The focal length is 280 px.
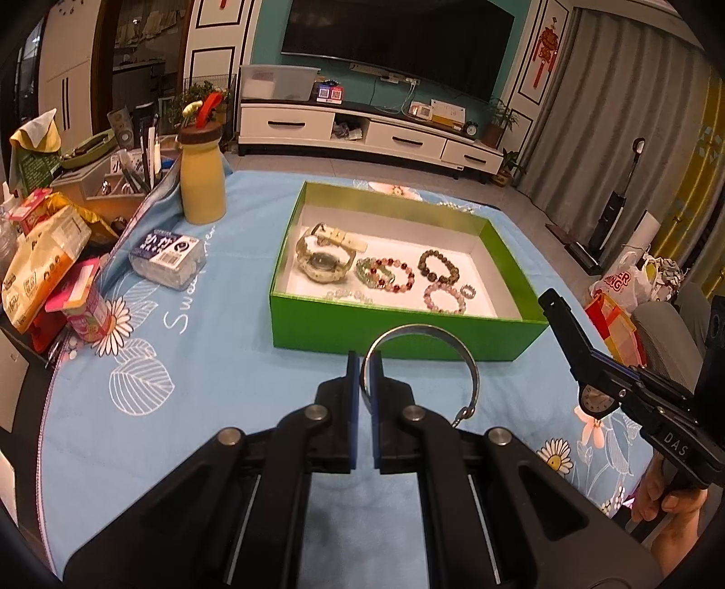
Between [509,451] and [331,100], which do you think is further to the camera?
[331,100]

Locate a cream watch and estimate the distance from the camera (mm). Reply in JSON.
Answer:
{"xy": [324, 254], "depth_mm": 328}

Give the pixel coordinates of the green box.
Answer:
[390, 323]

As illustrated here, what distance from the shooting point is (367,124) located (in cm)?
165.2

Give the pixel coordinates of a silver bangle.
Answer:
(456, 345)

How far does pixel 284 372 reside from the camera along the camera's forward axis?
23.3cm

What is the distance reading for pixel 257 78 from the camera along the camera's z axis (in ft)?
4.067

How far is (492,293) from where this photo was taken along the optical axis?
359 mm

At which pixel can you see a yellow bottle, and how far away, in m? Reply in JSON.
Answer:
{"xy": [203, 177], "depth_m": 0.311}

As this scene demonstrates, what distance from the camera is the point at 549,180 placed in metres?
2.061

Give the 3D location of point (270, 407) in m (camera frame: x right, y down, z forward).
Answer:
(-0.076, 0.100, 0.207)

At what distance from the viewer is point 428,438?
0.219 ft

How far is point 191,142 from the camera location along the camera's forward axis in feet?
0.884

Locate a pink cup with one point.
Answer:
[86, 305]

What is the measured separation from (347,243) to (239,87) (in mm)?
1707

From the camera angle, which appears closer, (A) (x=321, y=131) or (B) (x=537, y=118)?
(A) (x=321, y=131)

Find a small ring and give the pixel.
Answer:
(467, 290)

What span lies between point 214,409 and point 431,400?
7.68 inches

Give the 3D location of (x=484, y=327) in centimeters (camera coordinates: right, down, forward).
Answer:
(11.2, 3.8, 23.8)

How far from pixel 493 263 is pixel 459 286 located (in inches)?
2.44

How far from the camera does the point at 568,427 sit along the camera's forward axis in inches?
9.30

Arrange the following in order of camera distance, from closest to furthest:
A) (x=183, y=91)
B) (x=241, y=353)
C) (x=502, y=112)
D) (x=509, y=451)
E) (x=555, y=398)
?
(x=509, y=451) < (x=241, y=353) < (x=555, y=398) < (x=183, y=91) < (x=502, y=112)

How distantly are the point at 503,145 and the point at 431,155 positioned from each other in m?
0.960
